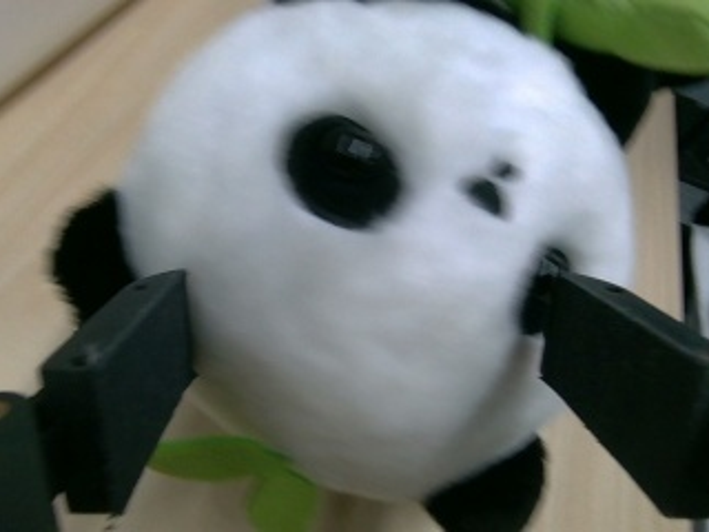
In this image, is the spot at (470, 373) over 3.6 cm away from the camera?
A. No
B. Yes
B
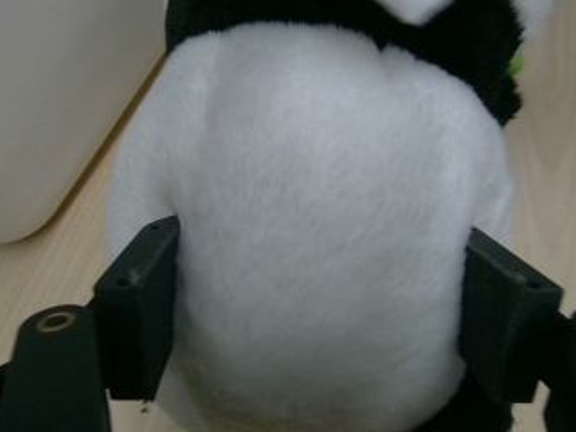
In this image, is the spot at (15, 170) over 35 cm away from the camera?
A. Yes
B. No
B
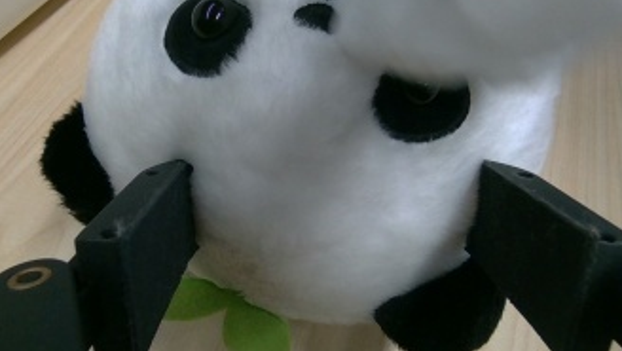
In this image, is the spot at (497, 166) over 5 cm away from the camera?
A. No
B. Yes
B
